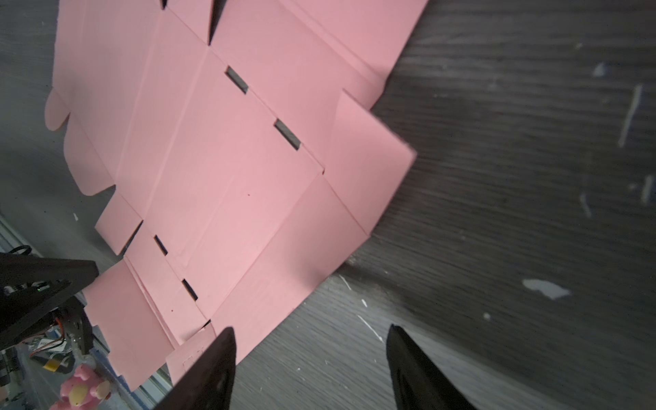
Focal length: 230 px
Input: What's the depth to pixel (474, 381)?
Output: 10.2 centimetres
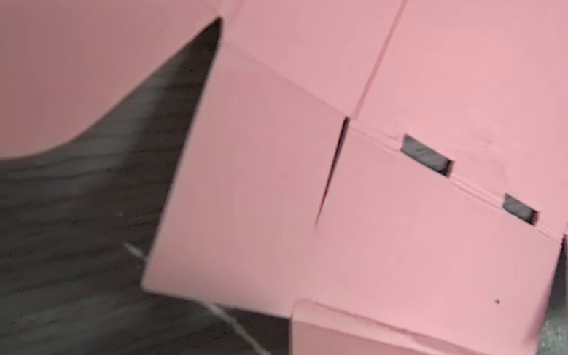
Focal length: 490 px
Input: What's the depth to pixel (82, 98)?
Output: 8.9 centimetres
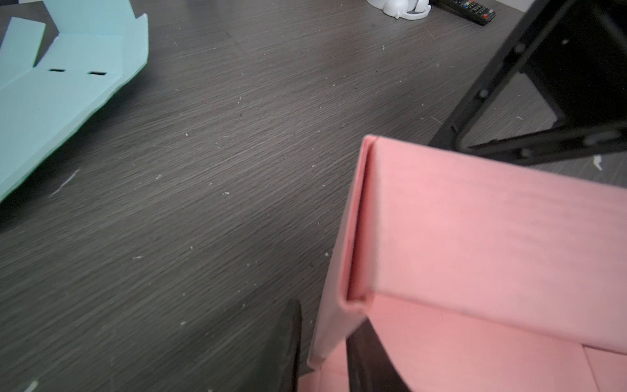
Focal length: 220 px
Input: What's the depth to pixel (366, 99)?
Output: 23.1 centimetres
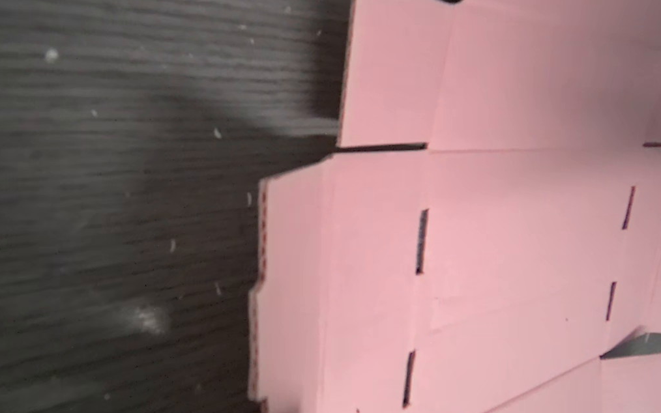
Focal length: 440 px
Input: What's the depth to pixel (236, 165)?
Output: 10.0 centimetres
